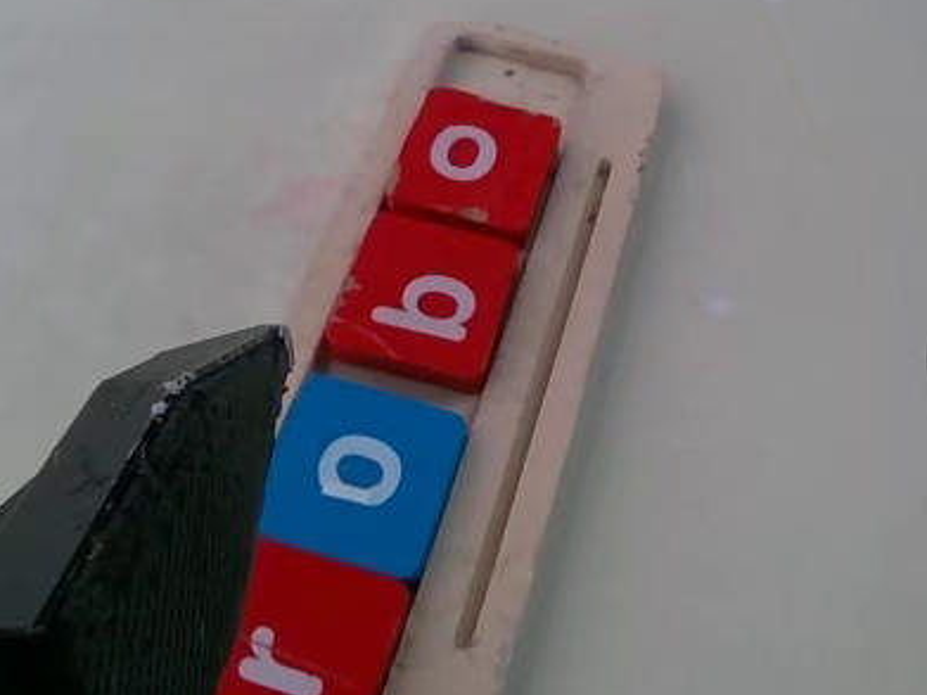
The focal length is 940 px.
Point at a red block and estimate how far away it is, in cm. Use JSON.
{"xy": [477, 157], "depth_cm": 20.1}
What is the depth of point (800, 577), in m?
0.171
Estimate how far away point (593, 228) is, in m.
0.204
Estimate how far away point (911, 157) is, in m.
0.224
